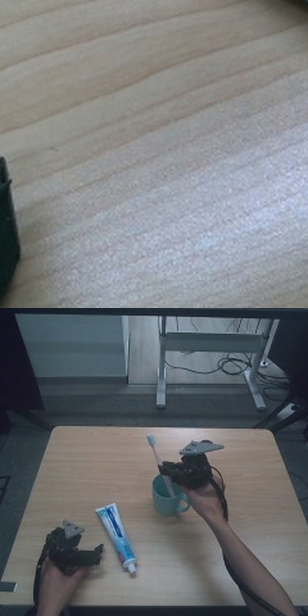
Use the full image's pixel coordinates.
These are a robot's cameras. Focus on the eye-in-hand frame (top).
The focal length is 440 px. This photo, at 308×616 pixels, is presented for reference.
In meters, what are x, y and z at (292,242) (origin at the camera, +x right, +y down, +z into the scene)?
(0.032, 0.020, 0.096)

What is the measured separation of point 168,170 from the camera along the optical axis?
0.348 feet

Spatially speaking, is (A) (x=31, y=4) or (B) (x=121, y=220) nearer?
(B) (x=121, y=220)

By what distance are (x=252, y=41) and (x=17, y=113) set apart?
2.58 inches

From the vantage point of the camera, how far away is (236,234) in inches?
3.85

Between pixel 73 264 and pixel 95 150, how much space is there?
0.028 m

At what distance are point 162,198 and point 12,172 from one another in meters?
0.037

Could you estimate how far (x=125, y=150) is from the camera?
0.109 metres

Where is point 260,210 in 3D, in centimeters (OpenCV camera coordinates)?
(2.5, 1.3, 10.0)

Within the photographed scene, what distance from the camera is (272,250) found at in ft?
0.313

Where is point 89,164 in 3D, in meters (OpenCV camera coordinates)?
(-0.015, 0.003, 0.109)

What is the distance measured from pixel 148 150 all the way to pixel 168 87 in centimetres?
1.9

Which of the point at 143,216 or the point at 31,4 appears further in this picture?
the point at 31,4

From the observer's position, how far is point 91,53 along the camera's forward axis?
0.403 ft

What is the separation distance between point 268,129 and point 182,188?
0.027m

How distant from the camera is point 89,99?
0.382 ft

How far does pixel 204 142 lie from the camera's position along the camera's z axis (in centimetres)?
10.8

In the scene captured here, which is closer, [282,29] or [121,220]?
[121,220]

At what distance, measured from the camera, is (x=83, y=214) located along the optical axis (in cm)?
10.3

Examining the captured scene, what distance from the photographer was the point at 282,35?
0.121 metres

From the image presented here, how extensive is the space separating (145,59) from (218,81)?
0.068ft
